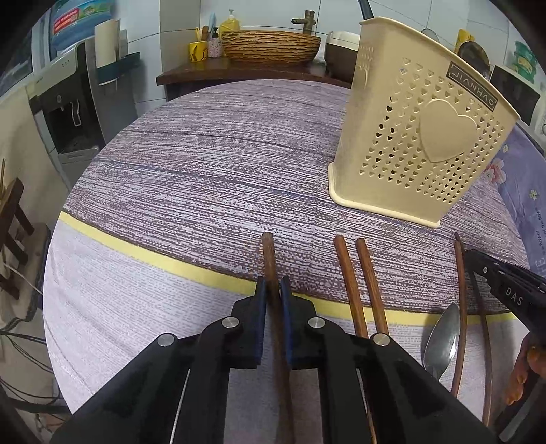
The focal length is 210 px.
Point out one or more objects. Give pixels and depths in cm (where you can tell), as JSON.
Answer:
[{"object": "counter", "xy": [205, 164], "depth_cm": 19.6}, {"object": "brown chopstick", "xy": [270, 260], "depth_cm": 13.9}, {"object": "metal spoon", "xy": [442, 342]}, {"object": "cream perforated utensil holder", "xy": [420, 143], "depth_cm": 11.3}]

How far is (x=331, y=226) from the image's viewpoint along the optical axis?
163mm

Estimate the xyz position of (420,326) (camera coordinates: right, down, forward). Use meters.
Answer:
(0.109, 0.072, 0.115)

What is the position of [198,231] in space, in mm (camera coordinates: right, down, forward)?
(-56, 2, 149)

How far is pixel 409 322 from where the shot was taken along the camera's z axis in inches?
4.64

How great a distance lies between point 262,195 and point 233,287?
8.3 cm

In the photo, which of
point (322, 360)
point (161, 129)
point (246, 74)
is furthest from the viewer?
point (246, 74)

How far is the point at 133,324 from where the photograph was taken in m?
0.102

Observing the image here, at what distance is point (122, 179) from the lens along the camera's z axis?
17.9 centimetres

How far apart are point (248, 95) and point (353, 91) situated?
10.24 inches

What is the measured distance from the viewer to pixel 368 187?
0.159 metres

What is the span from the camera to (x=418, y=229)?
0.561 ft

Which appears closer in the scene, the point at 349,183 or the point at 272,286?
the point at 272,286

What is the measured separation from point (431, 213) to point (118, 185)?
320 millimetres

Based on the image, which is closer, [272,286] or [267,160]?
[272,286]

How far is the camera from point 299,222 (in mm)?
163

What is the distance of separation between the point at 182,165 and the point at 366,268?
0.193 meters

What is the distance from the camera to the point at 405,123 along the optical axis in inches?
4.11
